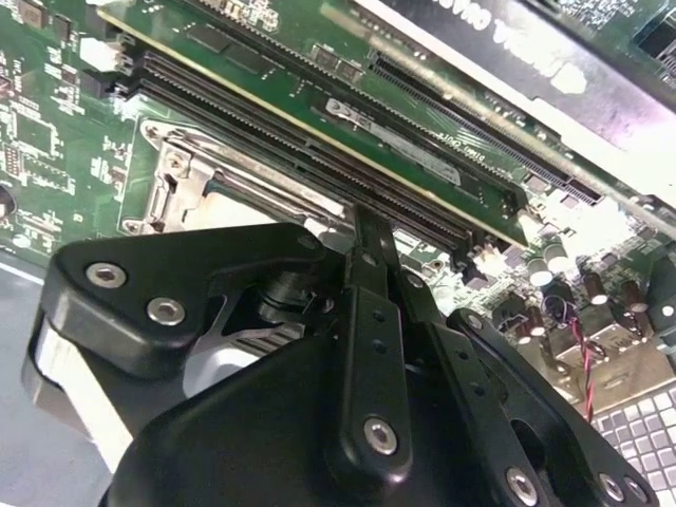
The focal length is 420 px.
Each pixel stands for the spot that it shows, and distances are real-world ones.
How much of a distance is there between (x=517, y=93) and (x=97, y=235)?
20.3 centimetres

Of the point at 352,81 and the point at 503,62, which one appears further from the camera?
the point at 352,81

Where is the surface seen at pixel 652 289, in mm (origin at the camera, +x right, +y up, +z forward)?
(129, -16, 169)

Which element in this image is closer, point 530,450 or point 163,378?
point 163,378

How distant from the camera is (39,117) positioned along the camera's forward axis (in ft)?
0.538

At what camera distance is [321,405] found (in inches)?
2.91

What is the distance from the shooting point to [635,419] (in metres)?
0.161

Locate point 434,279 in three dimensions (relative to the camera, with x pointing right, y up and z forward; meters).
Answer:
(0.044, -0.013, 0.189)

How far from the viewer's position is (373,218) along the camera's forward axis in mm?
152

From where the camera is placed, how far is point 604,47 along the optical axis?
0.200ft

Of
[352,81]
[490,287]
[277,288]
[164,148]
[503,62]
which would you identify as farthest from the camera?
[490,287]

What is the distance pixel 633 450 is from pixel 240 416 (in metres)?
0.164

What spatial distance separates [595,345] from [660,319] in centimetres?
2.6

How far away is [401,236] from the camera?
6.94 inches

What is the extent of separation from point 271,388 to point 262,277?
1.41 inches

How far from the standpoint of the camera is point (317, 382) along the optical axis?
0.078 metres

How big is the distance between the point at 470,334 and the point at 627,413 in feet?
0.338

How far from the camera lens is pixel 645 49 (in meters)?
0.115

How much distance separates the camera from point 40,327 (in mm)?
75

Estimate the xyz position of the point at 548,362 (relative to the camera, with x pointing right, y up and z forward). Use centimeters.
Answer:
(9.7, -5.1, 18.9)

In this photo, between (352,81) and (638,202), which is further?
(352,81)

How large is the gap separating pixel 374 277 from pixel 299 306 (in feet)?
0.072

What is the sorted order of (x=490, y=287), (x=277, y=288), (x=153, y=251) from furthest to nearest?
(x=490, y=287) → (x=277, y=288) → (x=153, y=251)
